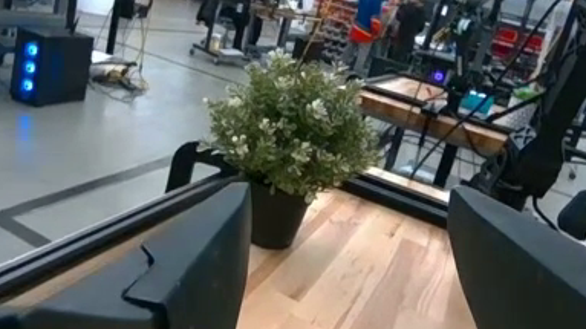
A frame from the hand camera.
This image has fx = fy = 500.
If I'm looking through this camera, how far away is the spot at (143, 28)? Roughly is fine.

480 centimeters.

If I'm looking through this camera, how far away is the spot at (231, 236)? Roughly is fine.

9 centimeters.

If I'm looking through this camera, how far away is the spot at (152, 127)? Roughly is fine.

337 centimeters.

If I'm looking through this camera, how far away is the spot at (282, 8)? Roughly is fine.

477 centimeters.

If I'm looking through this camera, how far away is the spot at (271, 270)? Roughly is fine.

54 centimeters.

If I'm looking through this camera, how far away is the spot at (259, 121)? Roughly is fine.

50 centimeters.

